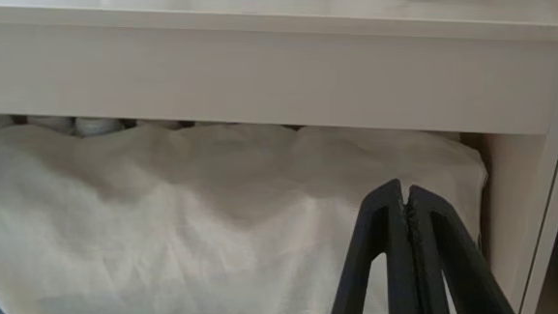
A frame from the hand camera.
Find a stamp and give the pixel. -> Not in view
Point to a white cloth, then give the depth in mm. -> (x=195, y=263), 819 mm
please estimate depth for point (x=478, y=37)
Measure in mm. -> 513
